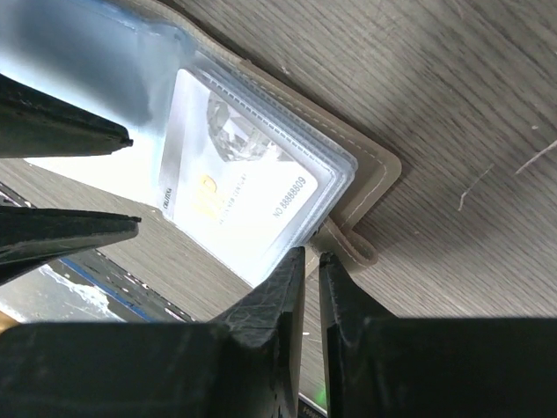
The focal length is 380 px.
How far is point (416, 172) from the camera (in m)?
0.116
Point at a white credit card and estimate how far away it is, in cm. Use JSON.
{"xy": [238, 188], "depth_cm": 13.6}
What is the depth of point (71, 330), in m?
0.034
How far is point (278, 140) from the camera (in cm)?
11.3
